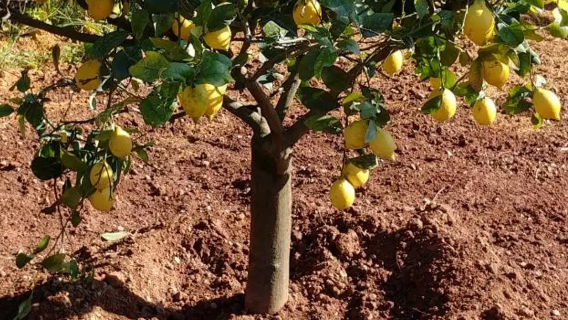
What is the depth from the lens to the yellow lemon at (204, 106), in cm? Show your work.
Edge pixels: (179, 102), (223, 102)
Actual size across the view: about 6.2 cm
Size in pixels = 223 - 179 = 44 px
Focal length: about 890 px
Depth = focal length * actual size / size in pixels = 890 * 6.2 / 44 = 125.4 cm
